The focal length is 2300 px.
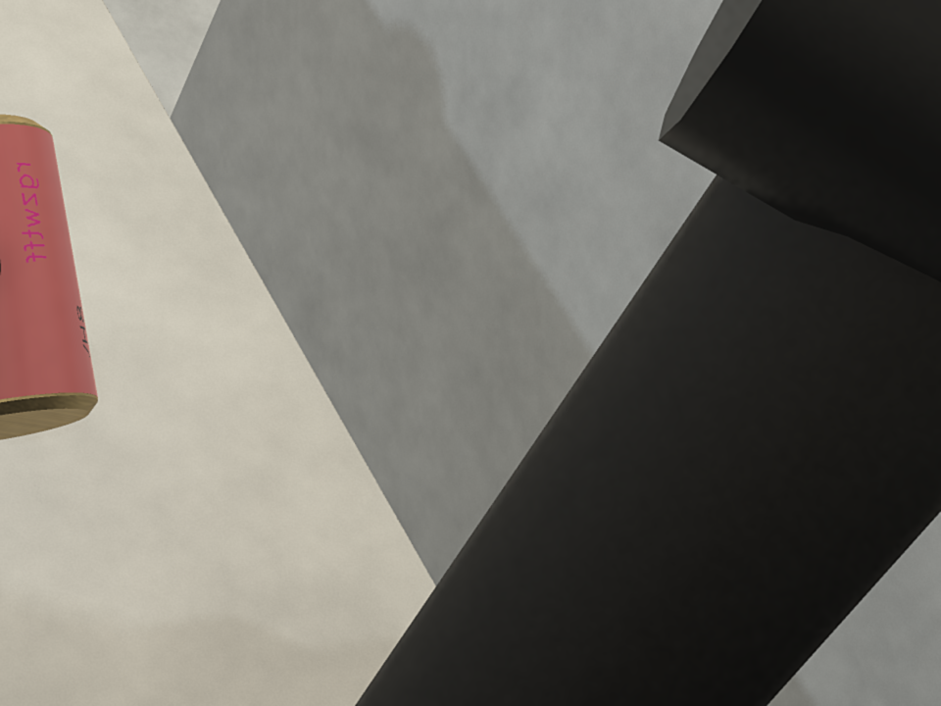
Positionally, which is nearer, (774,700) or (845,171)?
(845,171)

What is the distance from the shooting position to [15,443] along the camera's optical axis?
1.025 metres

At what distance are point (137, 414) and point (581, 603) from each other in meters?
0.582

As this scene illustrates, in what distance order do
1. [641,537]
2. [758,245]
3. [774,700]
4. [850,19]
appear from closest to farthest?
1. [850,19]
2. [758,245]
3. [641,537]
4. [774,700]

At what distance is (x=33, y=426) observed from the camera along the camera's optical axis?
0.856m

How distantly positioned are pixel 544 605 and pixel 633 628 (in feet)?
0.077

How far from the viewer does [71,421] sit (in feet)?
2.830

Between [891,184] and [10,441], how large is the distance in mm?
681

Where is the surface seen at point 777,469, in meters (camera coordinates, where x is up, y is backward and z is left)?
(-0.023, -0.465, -0.062)

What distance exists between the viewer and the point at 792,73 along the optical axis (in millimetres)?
397

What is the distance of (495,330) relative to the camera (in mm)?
1595

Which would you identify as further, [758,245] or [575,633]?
[575,633]

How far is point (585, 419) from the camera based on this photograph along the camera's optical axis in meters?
0.504

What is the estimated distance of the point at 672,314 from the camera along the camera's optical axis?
475 millimetres

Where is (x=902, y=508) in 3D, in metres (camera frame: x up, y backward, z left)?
(-0.032, -0.475, -0.089)

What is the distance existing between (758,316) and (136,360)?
663 millimetres

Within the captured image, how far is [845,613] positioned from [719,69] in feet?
0.537

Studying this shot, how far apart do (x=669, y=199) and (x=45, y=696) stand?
608 millimetres

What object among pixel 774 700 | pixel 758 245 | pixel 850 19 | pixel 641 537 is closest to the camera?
pixel 850 19

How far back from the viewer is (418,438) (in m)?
1.695

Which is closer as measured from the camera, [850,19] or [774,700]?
[850,19]

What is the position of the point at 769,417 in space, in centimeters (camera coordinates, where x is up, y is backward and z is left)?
(-1.3, -46.0, -6.0)

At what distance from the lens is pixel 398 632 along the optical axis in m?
1.043
